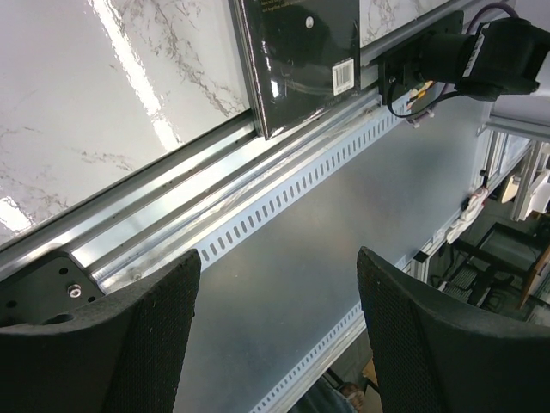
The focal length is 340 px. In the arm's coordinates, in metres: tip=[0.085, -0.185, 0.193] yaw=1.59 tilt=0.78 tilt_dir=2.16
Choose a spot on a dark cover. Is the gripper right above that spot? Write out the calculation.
Dark cover: at (298, 43)
Where the gripper would land: (131, 148)
Error right in the picture ~ 0.164 m
Error up in the picture ~ 0.074 m
Picture right, in the arm's axes = (cos(yaw), sin(yaw)) = (cos(1.59), sin(1.59)) = (-0.019, 1.000)
Picture up, in the arm's axes = (-sin(yaw), cos(yaw)) = (-1.000, -0.019)
Move = error right * picture right + error up * picture up = 0.164 * (-0.019, 1.000) + 0.074 * (-1.000, -0.019) = (-0.077, 0.163) m
Goal = tip + move = (0.085, -0.185) + (-0.077, 0.163) = (0.008, -0.022) m
Length of the move = sqrt((-0.077)**2 + 0.163**2) = 0.180 m
Lined up (within 0.02 m)? 0.180 >= 0.02, so no
